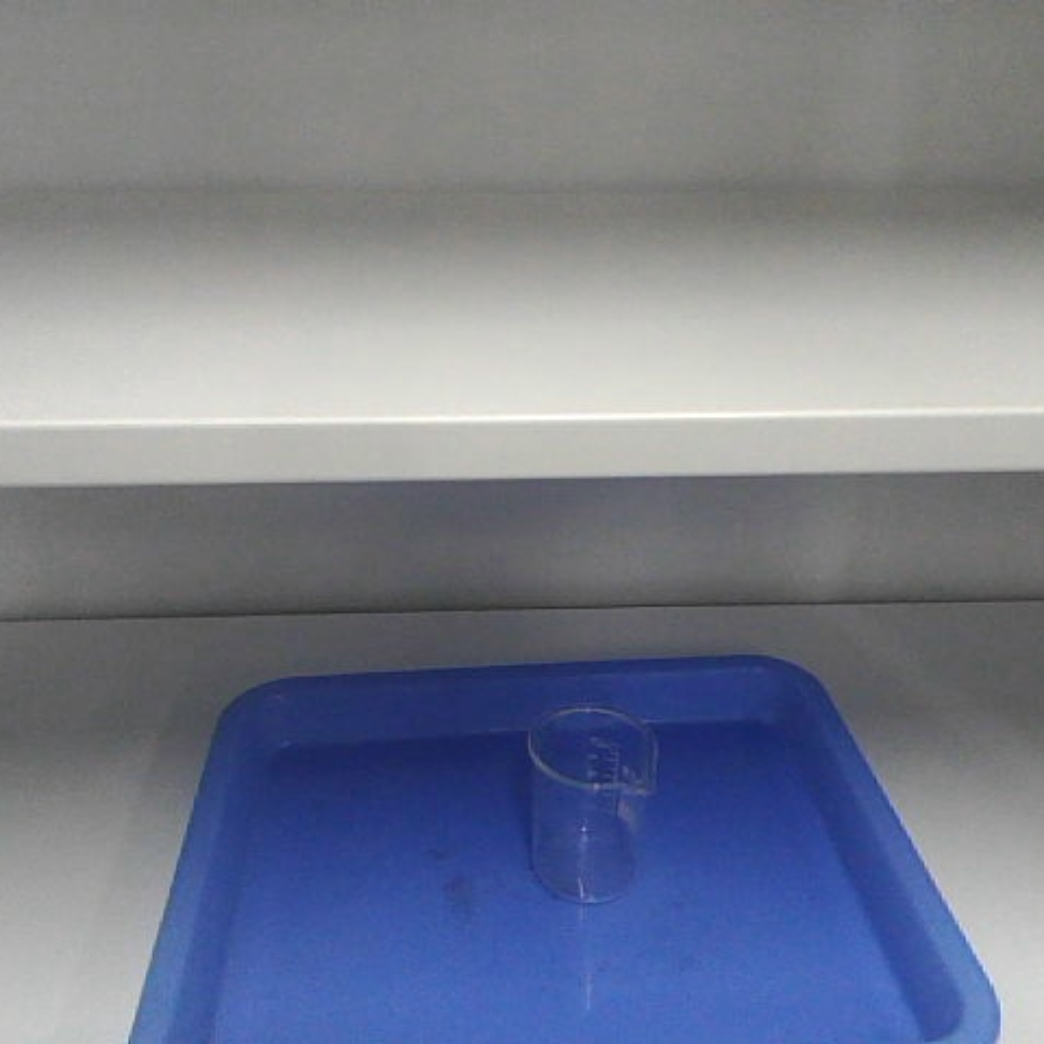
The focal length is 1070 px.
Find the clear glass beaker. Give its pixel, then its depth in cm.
(586, 829), 52.6 cm
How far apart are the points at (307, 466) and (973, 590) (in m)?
0.591
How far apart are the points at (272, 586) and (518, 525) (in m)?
0.172
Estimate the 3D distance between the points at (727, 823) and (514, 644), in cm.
20.1
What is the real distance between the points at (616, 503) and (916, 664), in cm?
21.7
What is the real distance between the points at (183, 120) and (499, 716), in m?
0.380
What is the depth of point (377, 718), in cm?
59.6
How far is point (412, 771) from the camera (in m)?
0.578
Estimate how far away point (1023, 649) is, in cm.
69.4
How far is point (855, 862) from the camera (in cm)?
51.0
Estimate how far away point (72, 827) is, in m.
0.543
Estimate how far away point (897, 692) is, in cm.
65.2
